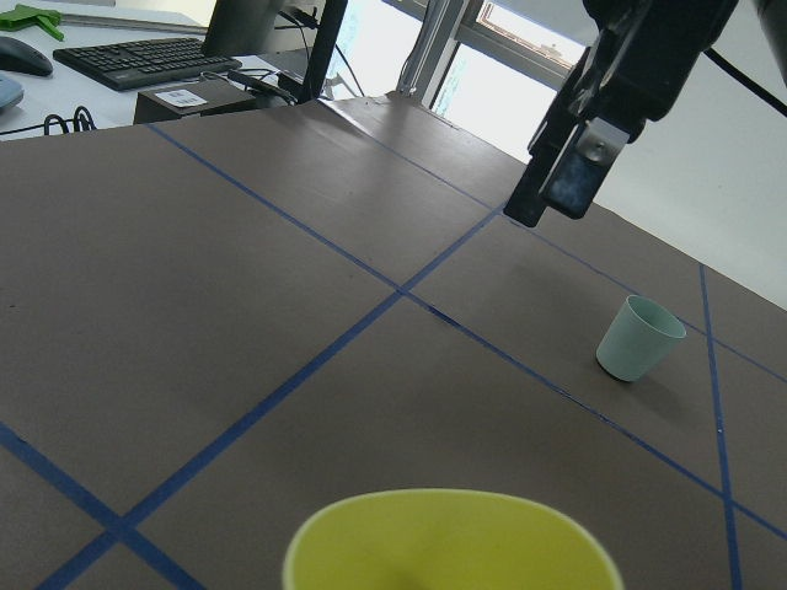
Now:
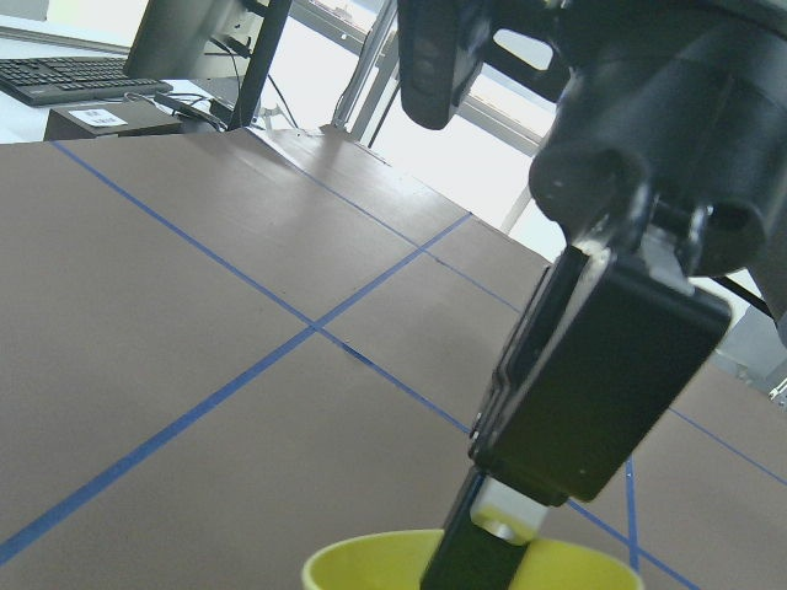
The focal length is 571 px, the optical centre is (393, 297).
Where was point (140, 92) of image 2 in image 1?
[214, 71]
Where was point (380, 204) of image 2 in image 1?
[451, 168]
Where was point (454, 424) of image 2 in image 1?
[541, 382]
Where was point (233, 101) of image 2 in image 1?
[300, 73]
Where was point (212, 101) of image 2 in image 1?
[279, 75]
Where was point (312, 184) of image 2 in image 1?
[385, 152]
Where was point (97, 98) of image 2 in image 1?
[175, 80]
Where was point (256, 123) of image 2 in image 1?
[323, 94]
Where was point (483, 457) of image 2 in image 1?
moved
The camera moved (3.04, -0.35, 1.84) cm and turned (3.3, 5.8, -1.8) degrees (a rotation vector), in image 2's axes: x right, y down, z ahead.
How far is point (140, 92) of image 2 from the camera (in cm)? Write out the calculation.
Match in image 1: (214, 71)
Lens distortion: small
Without the rotation = (214, 71) rotated by (-3.3, -5.8, 1.8) degrees = (160, 94)
Disparity in x = 160 − 140 = 20 px
Pixels from centre = 160 − 393 = -233 px
Depth = (focal length × move right − pixels from centre × move ahead) ÷ disparity = (571 × 3.04 − (-233) × 1.84) ÷ 20 = (1735.84 − (-428.72)) ÷ 20 = 2164.56 ÷ 20 = 108.2 cm
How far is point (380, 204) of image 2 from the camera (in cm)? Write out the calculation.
Match in image 1: (451, 168)
Lens distortion: small
Without the rotation = (451, 168) rotated by (-3.3, -5.8, 1.8) degrees = (396, 204)
Disparity in x = 396 − 380 = 16 px
Pixels from centre = 396 − 393 = 3 px
Depth = (focal length × move right − pixels from centre × move ahead) ÷ disparity = (571 × 3.04 − 3 × 1.84) ÷ 16 = (1735.84 − 5.52) ÷ 16 = 1730.32 ÷ 16 = 108.1 cm
